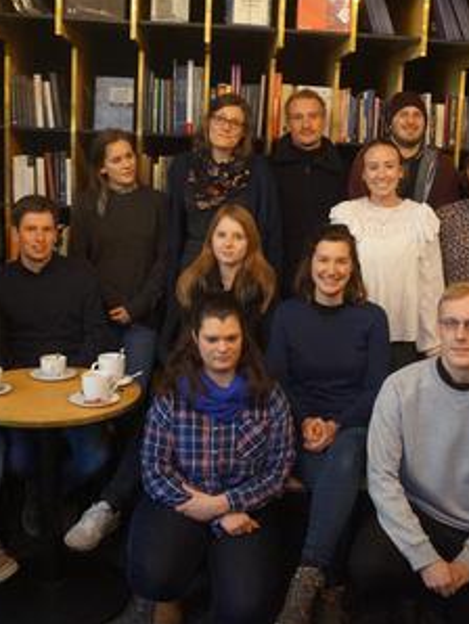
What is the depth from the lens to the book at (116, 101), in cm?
324.2
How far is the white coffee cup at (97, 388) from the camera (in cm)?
219.7
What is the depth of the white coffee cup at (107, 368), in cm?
233.6
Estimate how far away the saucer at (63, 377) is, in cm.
244.6
